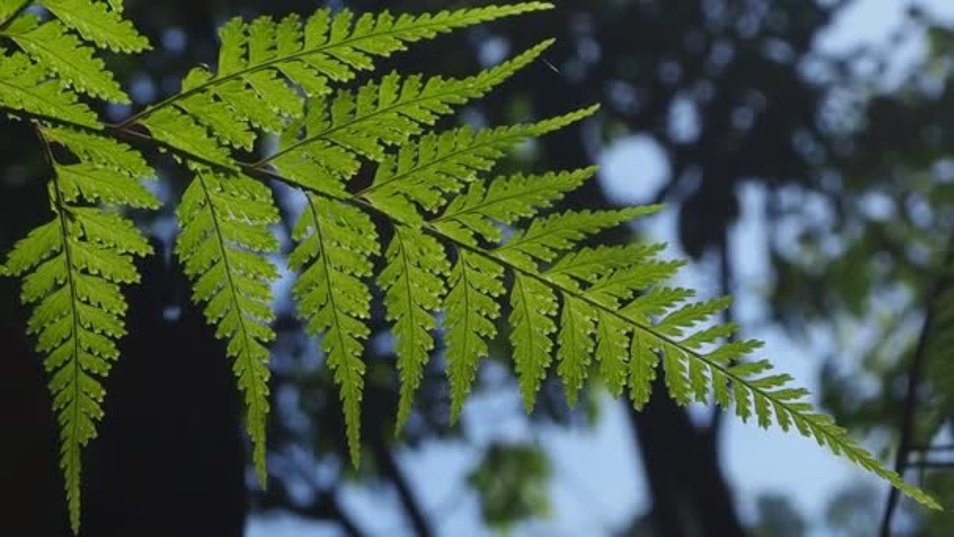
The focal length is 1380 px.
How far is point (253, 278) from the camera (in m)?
0.469
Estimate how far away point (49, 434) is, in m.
0.508
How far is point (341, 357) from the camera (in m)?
0.466
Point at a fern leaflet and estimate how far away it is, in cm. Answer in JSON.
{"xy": [236, 280], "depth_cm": 46.5}
